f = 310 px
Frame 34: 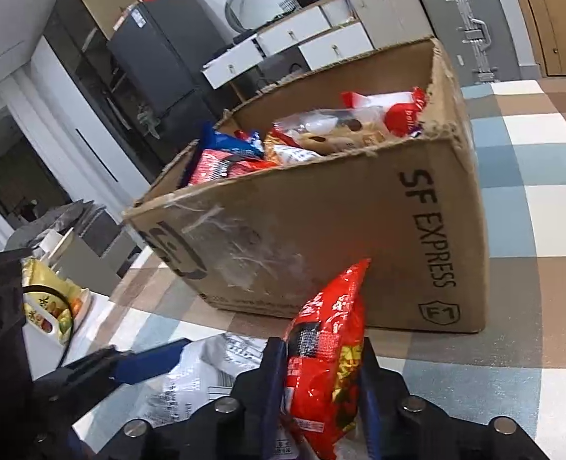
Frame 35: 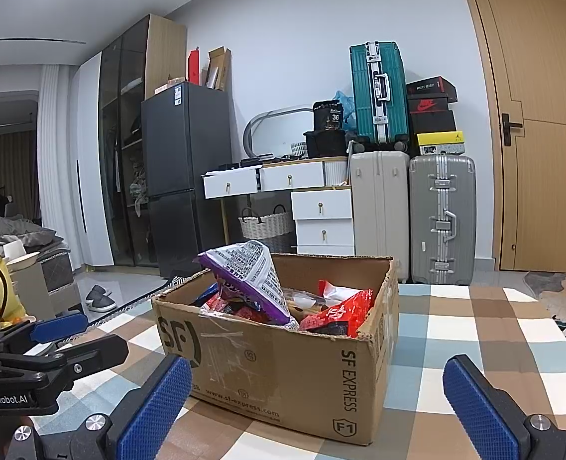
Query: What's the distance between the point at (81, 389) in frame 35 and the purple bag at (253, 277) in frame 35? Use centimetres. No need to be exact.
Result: 29
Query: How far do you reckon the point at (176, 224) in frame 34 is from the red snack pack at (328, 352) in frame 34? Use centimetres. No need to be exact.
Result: 10
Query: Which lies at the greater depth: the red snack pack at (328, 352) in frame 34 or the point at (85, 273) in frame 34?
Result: point at (85, 273) in frame 34
